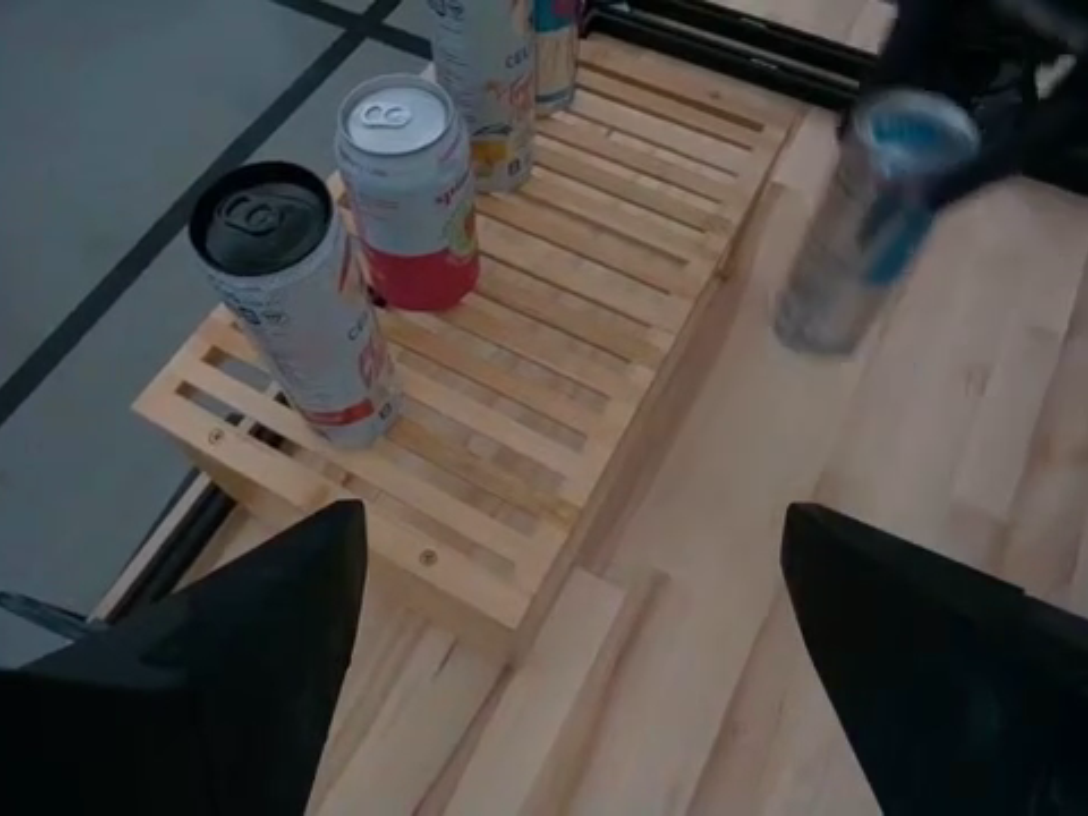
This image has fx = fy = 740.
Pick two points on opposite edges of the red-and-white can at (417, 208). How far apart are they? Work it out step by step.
Physical size: about 12.4 cm
Endpoints: (384, 78), (442, 307)
Size in the image = sqrt((442 - 384)^2 + (307 - 78)^2) = 236 px
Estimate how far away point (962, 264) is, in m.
0.65
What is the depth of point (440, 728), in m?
0.49
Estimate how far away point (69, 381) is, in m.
1.58
